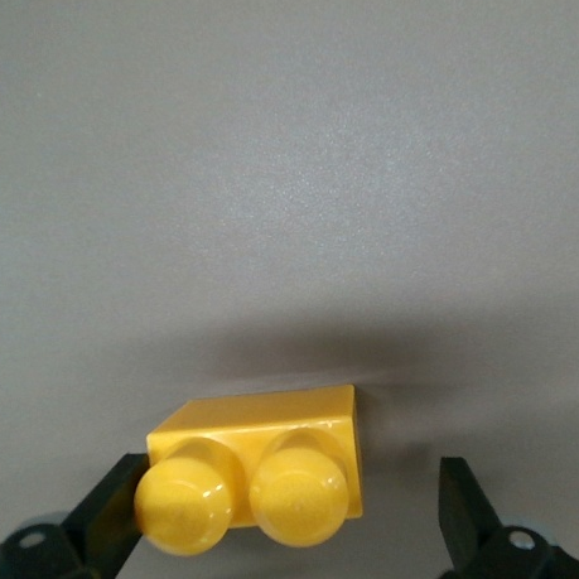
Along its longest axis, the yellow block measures 6.2 cm.
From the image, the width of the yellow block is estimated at 4.3 cm.
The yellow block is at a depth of 13.5 cm.
